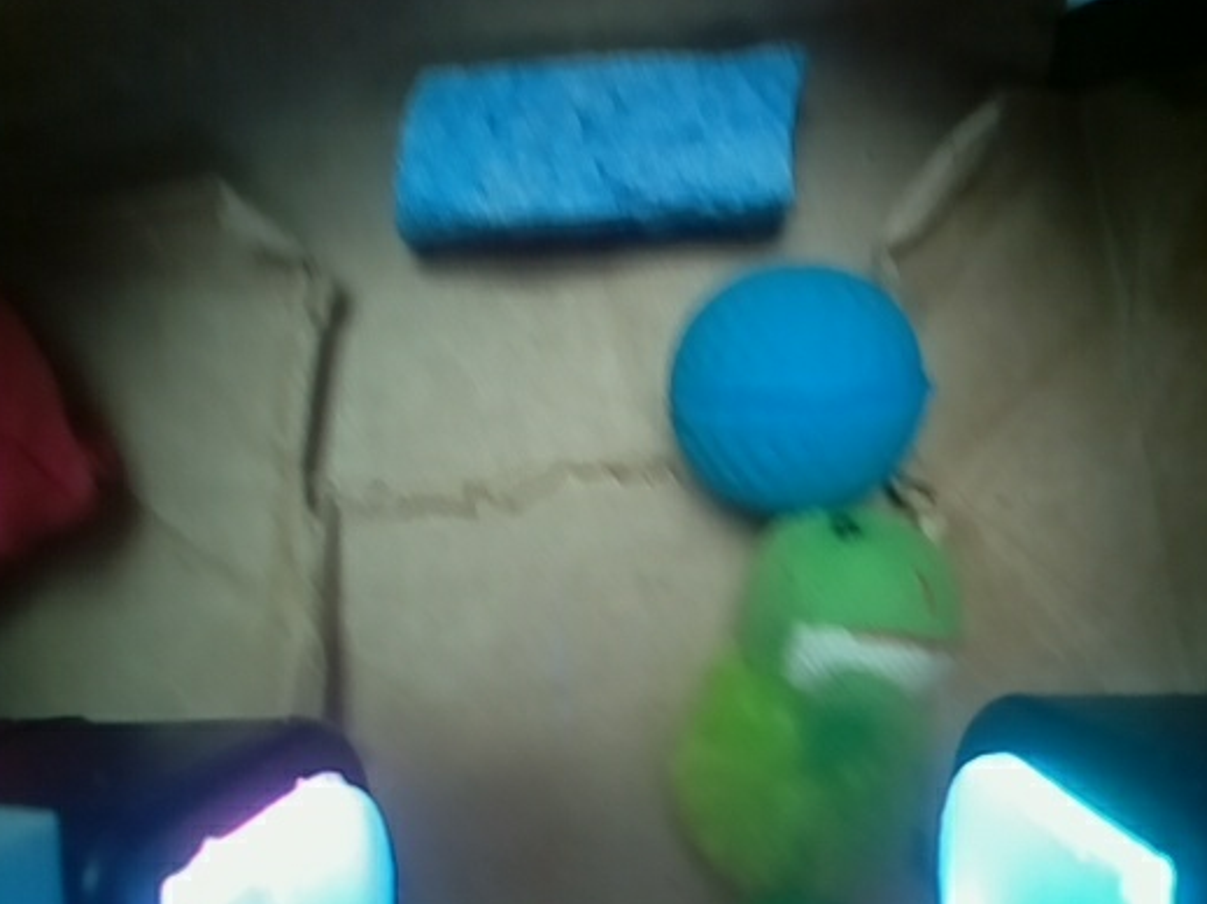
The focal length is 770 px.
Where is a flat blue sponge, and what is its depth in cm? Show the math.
Pixel: (597, 140)
Opposite edges: (396, 163), (796, 139)
Apparent size = √((796 − 396)² + (163 − 139)²) = 401 px
Actual size ≈ 6.4 cm
Distance = focal length × actual size ÷ apparent size = 770 × 6.4 ÷ 401 = 12.3 cm
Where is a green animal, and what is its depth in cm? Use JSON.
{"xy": [826, 725], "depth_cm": 10.4}
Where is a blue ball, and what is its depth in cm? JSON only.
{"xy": [802, 390], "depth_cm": 10.5}
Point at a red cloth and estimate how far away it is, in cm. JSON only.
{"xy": [1, 432], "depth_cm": 9.9}
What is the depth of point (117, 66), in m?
0.120
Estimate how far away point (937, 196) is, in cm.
12.3
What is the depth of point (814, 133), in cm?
13.7
